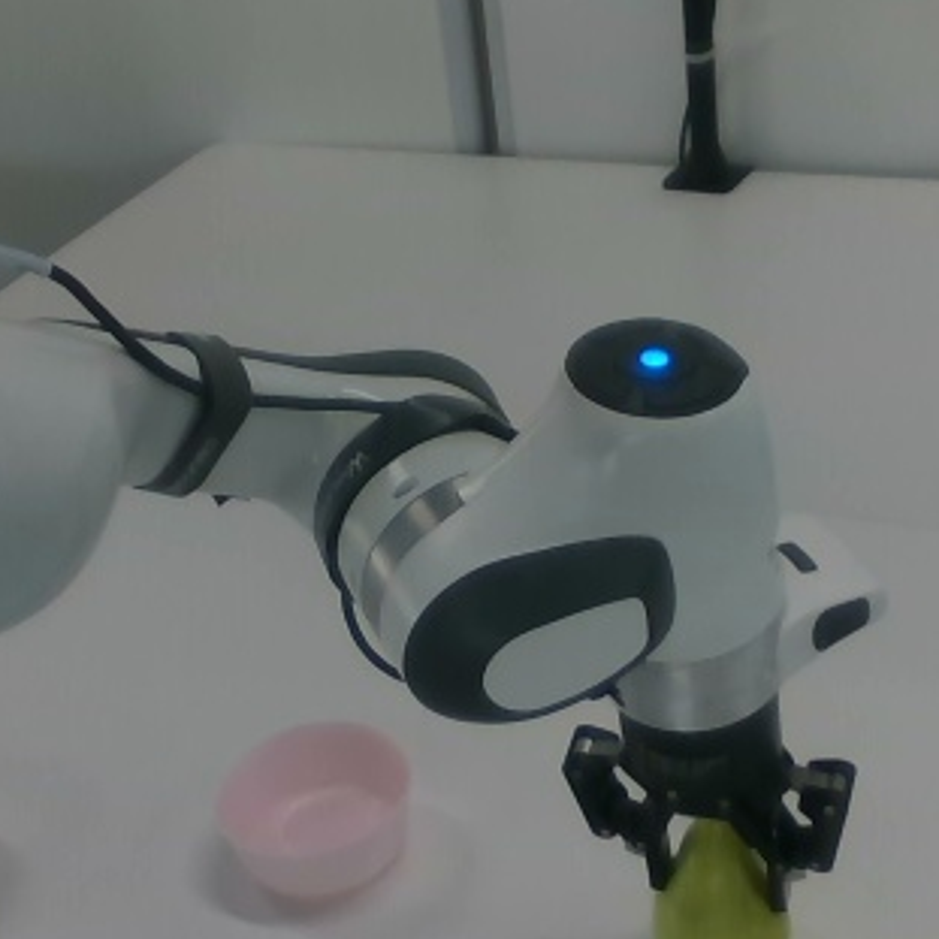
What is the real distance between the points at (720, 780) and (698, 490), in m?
0.18
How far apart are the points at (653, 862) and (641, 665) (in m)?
0.20
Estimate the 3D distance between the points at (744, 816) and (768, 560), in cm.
16.5
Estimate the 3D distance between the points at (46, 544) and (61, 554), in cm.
1.0
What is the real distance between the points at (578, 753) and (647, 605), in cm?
20.6
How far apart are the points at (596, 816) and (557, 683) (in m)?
0.22
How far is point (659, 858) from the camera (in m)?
0.94
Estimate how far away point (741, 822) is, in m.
0.88
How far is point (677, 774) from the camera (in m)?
0.83
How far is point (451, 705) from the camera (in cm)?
71.8
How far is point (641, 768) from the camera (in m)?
0.85
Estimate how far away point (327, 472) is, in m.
0.76
